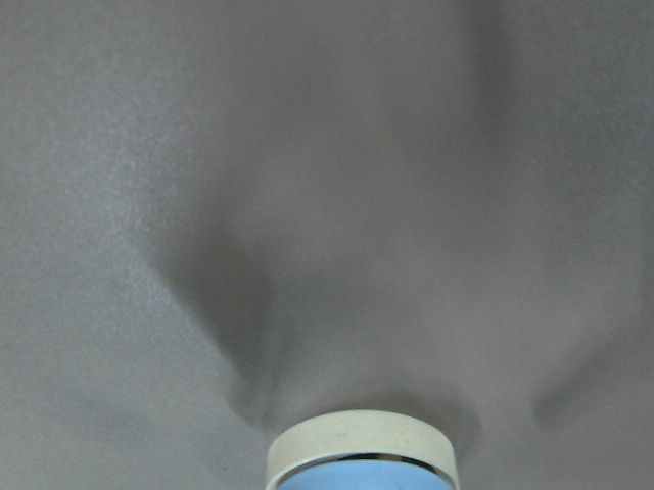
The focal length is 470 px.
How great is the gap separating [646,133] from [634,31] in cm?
2.3

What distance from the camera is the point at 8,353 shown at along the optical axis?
5.73 inches

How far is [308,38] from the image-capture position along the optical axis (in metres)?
0.091

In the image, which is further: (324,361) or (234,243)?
(324,361)

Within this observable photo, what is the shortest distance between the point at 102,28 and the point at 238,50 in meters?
0.026

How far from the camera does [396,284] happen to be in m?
0.128

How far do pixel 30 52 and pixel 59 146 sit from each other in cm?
2.0

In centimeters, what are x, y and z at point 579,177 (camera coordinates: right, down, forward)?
(5.8, -1.6, 10.9)

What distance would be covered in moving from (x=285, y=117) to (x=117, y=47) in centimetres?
3.5

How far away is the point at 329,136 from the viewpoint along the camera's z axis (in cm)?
10.3

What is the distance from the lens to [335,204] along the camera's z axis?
113 mm

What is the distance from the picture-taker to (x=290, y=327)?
13.9 centimetres

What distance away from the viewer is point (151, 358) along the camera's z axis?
0.147 metres

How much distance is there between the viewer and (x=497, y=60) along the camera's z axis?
0.094 m

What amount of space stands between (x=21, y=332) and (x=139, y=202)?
0.064 m

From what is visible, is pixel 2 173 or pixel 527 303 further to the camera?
pixel 527 303

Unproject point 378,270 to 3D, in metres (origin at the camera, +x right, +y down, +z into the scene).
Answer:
(0.014, 0.006, 0.125)

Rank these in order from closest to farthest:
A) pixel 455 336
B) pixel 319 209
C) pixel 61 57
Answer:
pixel 61 57
pixel 319 209
pixel 455 336

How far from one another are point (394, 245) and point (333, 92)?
0.042 m

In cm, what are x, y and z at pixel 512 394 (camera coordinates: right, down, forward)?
(6.2, 5.0, 16.0)

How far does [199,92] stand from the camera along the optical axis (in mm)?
97

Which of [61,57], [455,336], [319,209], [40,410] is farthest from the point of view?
[40,410]
